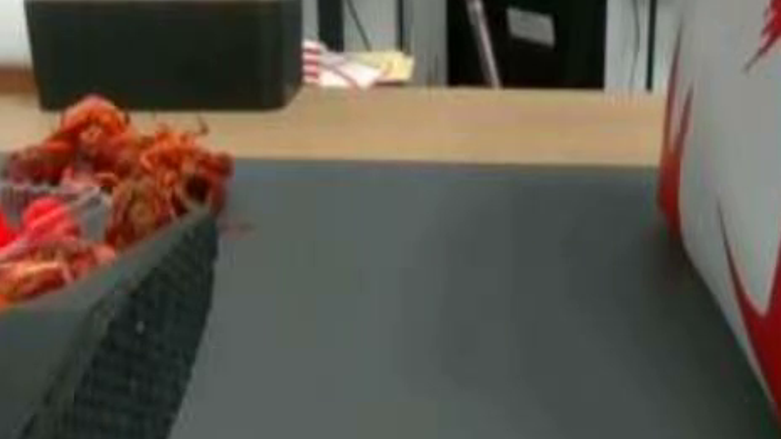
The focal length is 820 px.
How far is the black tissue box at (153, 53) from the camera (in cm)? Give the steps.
Real size: about 24.4 cm
Edges: (31, 53), (300, 53)
Size in pixels = 300 - 31 = 269 px
Distance from the camera = focal length * real size / size in pixels = 820 * 24.4 / 269 = 74.4 cm
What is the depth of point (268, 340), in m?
0.381
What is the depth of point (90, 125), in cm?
56.6
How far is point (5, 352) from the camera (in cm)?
8.6
